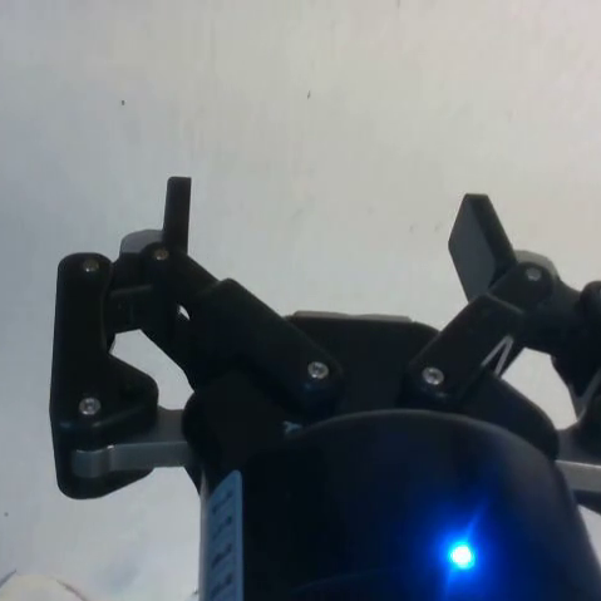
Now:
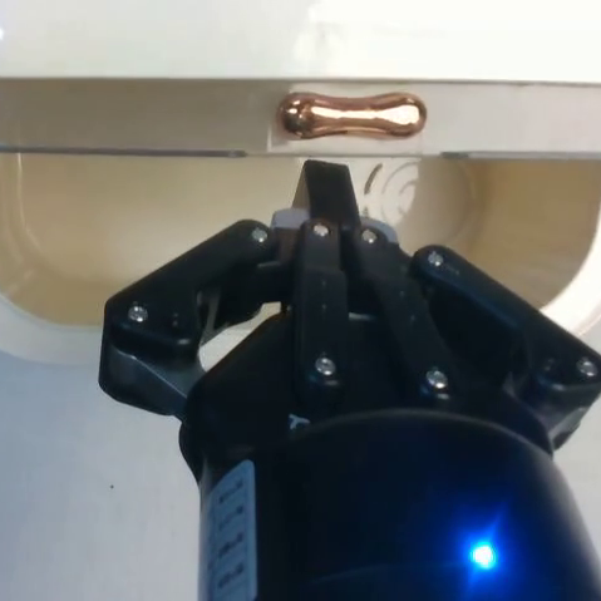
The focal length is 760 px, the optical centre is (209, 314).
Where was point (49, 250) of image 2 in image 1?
out of view
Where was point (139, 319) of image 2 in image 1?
moved
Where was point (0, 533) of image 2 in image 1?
[7, 158]
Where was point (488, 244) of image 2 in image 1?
out of view
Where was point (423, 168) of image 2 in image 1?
out of view
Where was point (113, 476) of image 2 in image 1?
[122, 94]
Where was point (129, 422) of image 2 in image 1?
[137, 28]
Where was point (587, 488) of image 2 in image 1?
out of view
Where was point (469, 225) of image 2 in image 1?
out of view
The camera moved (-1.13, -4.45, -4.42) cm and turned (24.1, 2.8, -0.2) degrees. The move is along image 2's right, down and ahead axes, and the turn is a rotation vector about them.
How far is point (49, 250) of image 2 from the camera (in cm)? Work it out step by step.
In image 1: out of view, so can't triangulate
Depth by eye ≈ 50.9 cm
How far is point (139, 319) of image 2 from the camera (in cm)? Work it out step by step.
In image 1: it moved, so can't triangulate
Depth by eye ≈ 15.8 cm
